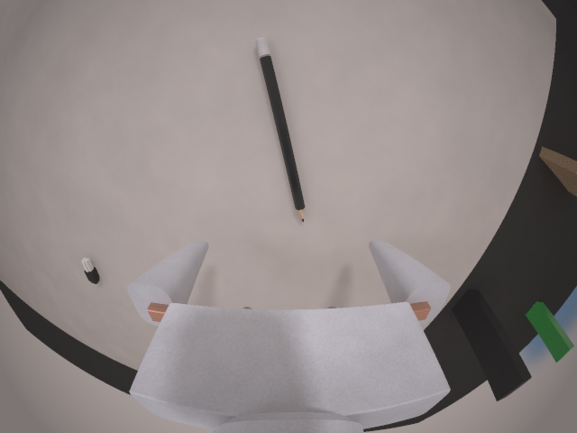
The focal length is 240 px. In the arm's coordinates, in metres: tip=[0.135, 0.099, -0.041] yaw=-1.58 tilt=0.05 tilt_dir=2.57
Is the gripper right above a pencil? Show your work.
Pencil: pixel (280, 124)
Spot straight below the gripper: (289, 221)
Gap right in the picture: about -0.006 m
Gap up in the picture: about 0.074 m
Picture right, in the arm's axes = (cos(yaw), sin(yaw)) = (cos(-1.58), sin(-1.58)) = (-0.009, -1.000)
Picture up, in the arm's axes = (-sin(yaw), cos(yaw)) = (1.000, -0.009)
Move = gap right * picture right + gap up * picture up = -0.006 * (-0.009, -1.000) + 0.074 * (1.000, -0.009) = (0.074, 0.005) m
Goal = tip + move = (0.135, 0.099) + (0.074, 0.005) = (0.209, 0.104) m
Distance to move = sqrt(0.074^2 + 0.005^2) = 0.074 m
Lined up (within 0.02 m)? 0.074 >= 0.02, so no
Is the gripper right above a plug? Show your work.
Plug: pixel (90, 271)
Spot straight below the gripper: (289, 221)
Gap right in the picture: about -0.238 m
Gap up in the picture: about -0.066 m
Picture right, in the arm's axes = (cos(yaw), sin(yaw)) = (cos(-1.58), sin(-1.58)) = (-0.009, -1.000)
Picture up, in the arm's axes = (-sin(yaw), cos(yaw)) = (1.000, -0.009)
Move = gap right * picture right + gap up * picture up = -0.238 * (-0.009, -1.000) + (-0.066) * (1.000, -0.009) = (-0.064, 0.239) m
Goal = tip + move = (0.135, 0.099) + (-0.064, 0.239) = (0.071, 0.338) m
Distance to move = sqrt((-0.064)^2 + 0.239^2) = 0.247 m
Lined up (within 0.02 m)? 0.247 >= 0.02, so no
